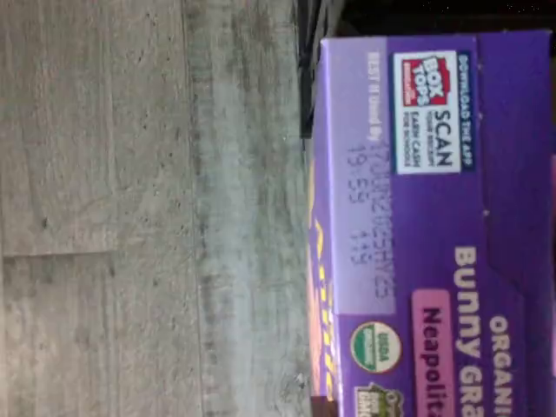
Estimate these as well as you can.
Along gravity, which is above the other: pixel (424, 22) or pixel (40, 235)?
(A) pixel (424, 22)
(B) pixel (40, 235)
(A)
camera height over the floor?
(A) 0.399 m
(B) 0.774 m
(A)
